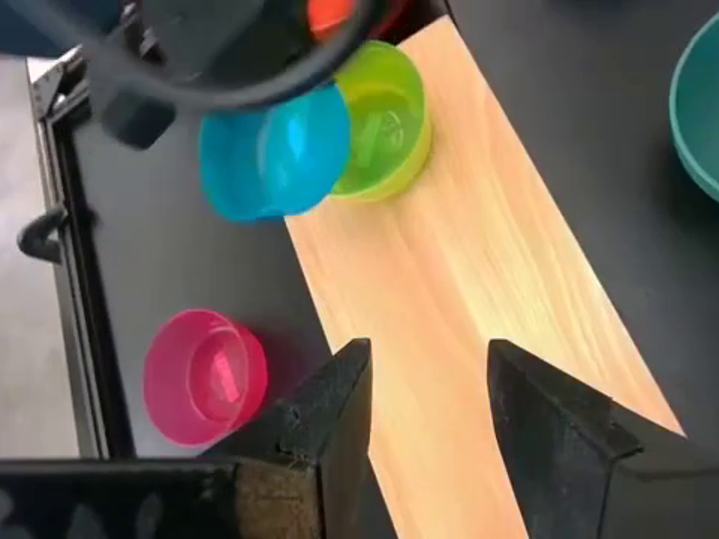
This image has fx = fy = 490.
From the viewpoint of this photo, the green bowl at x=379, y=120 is 39.2 cm away.
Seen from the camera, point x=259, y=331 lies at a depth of 46.4 cm.
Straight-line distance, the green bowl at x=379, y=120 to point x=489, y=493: 28.9 cm.
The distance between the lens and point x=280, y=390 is 44.2 cm.
